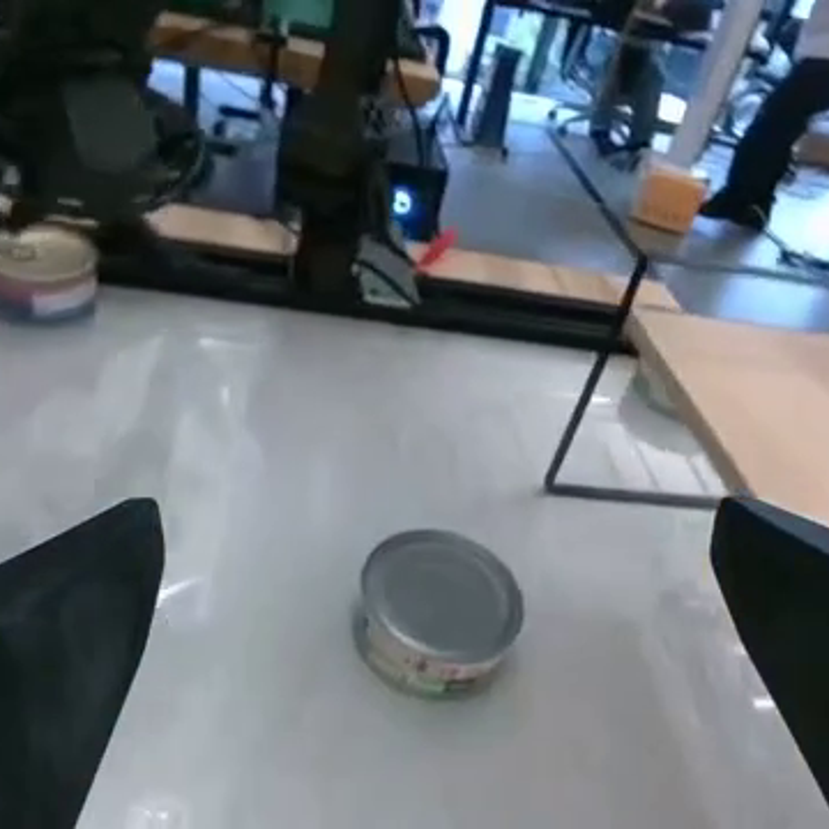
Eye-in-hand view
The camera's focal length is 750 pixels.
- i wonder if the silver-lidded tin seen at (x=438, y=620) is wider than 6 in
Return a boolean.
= False
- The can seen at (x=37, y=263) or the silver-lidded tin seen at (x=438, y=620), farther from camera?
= can
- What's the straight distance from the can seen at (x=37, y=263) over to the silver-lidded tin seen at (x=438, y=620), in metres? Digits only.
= 0.399
